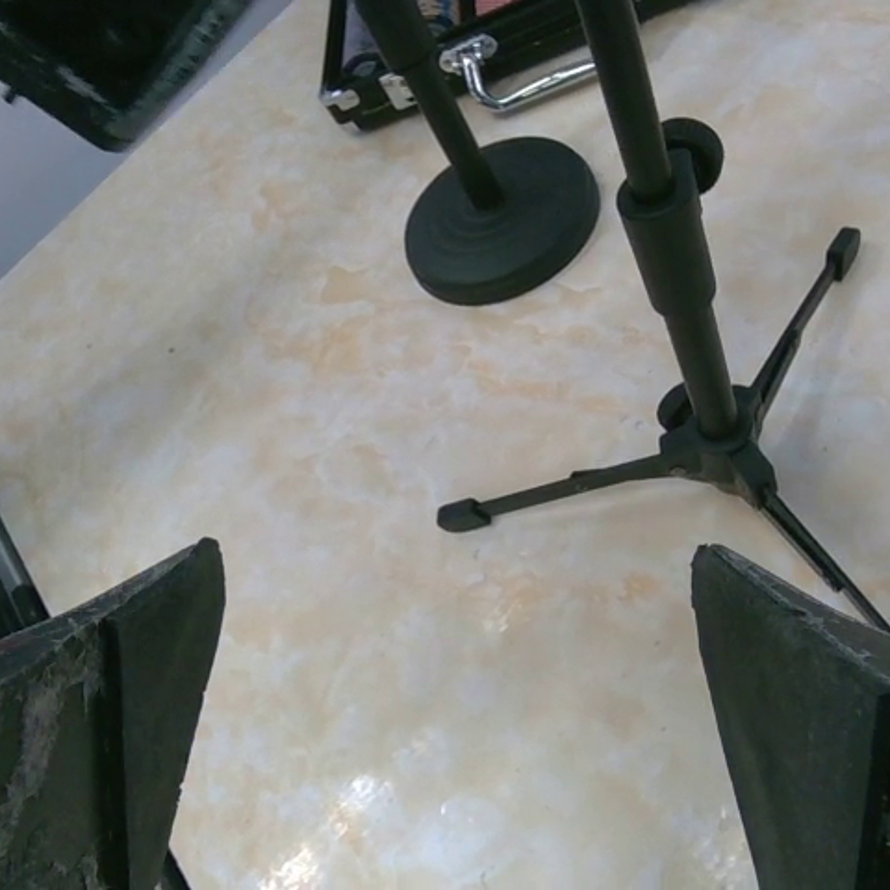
how far do the fingers have to go forward to get to the black tripod stand at [672, 152]
A rough figure will do.
10 centimetres.
how far sideways is the black tripod stand at [672, 152] from the tool tip
A rough figure will do.
5 centimetres right.
How far do the fingertips need to slide left or right to match up with the black case at [371, 88]? A rough figure will do.
6 centimetres left.
Can you tell me the distance from the gripper's fingers to the black base plate at [486, 254]? A rough figure will do.
29 centimetres.
Along the tool's pointing axis, how far past the tip is the black case at [371, 88]? A rough figure will do.
42 centimetres.
